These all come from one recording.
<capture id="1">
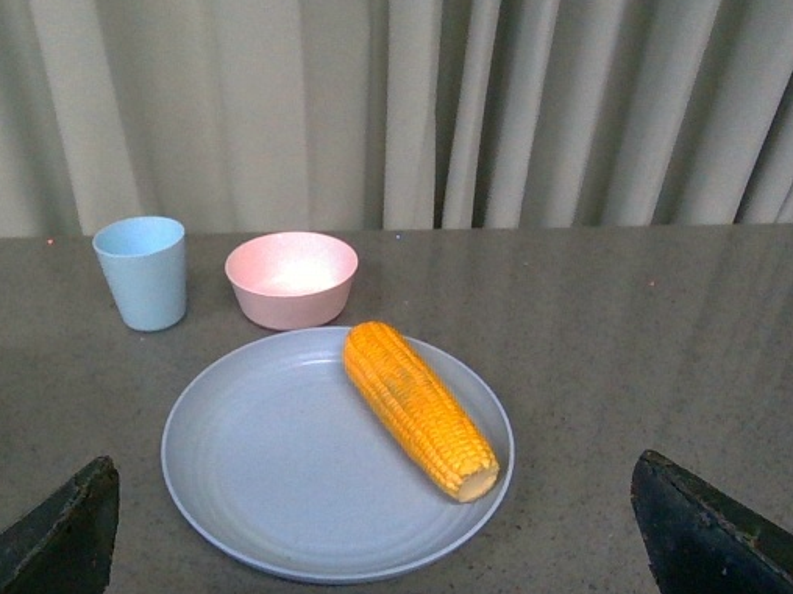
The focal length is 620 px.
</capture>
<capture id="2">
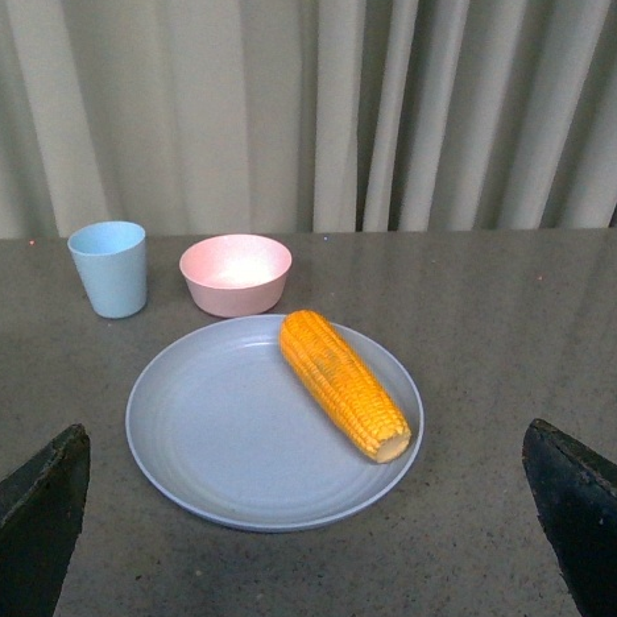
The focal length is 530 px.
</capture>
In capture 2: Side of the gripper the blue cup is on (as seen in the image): left
